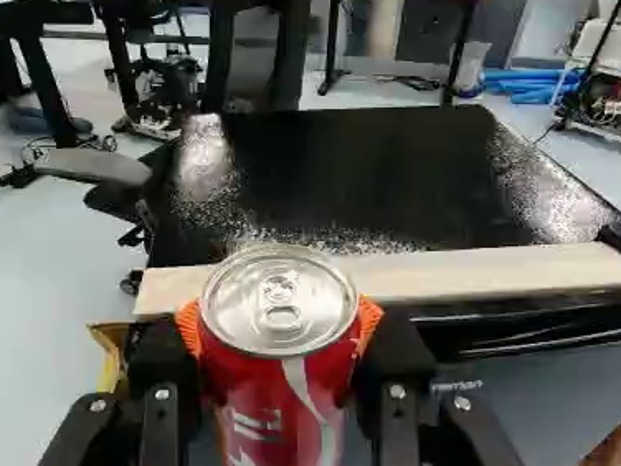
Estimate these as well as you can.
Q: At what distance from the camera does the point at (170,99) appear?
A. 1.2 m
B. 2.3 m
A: B
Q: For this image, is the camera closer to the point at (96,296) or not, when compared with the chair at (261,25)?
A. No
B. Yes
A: A
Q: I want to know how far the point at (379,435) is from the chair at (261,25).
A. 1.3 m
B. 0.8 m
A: B
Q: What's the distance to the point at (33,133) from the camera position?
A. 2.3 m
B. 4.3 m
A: A
